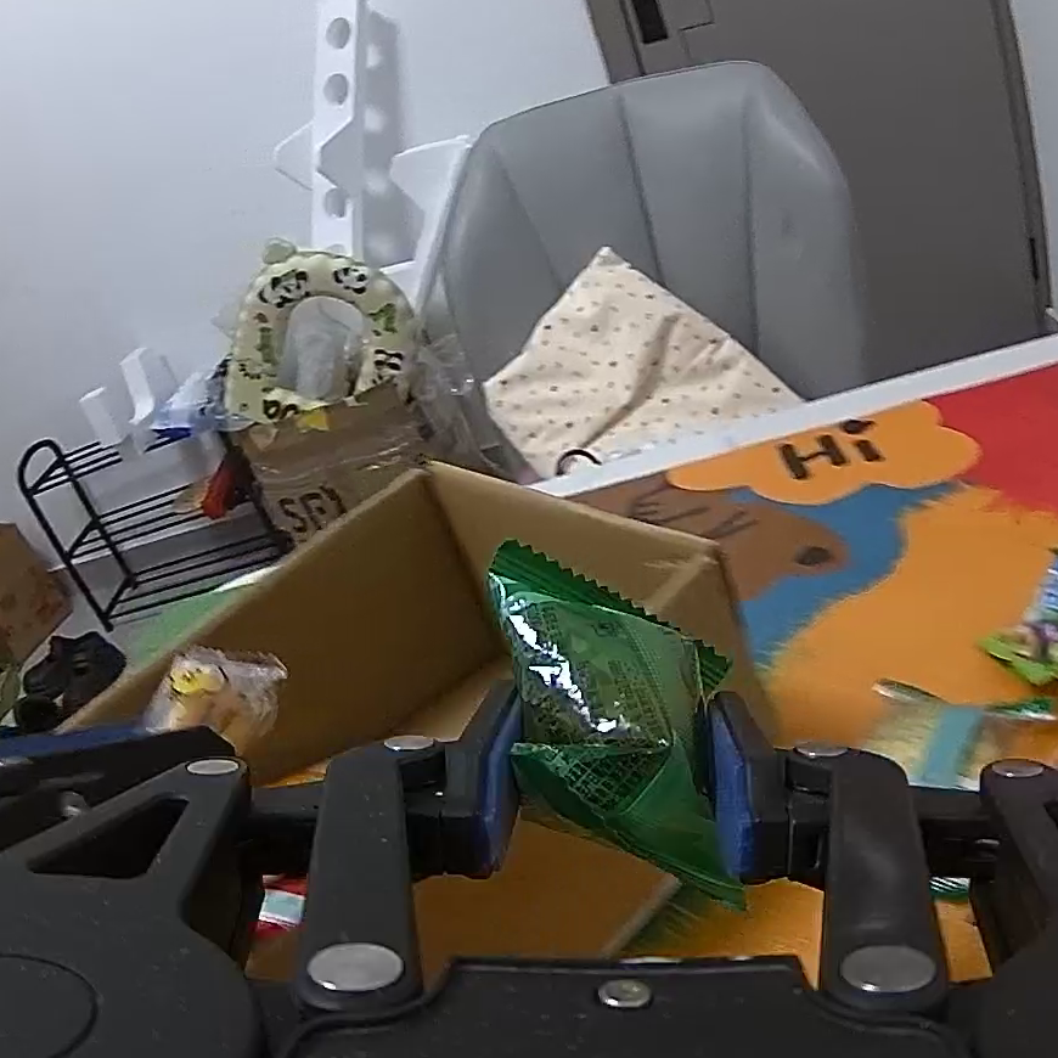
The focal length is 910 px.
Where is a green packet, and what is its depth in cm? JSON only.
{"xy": [614, 693], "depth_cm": 12.8}
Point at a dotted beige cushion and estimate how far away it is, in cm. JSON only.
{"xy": [622, 369], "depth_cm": 100.2}
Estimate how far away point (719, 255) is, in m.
1.026
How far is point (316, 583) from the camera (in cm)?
33.1
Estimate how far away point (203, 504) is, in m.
1.959
